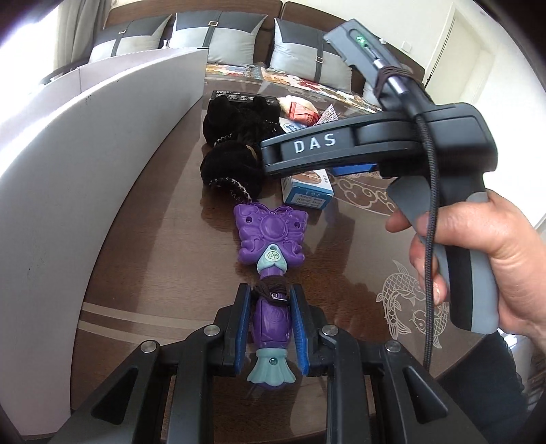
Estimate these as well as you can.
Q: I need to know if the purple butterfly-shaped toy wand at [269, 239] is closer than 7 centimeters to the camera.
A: nope
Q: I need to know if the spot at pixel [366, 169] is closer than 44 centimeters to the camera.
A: yep
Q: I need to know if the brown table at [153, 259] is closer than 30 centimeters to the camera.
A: yep
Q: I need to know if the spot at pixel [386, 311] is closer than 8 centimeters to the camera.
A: nope
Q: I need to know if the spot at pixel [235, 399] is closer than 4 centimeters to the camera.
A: nope
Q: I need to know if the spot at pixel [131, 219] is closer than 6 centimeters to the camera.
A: nope
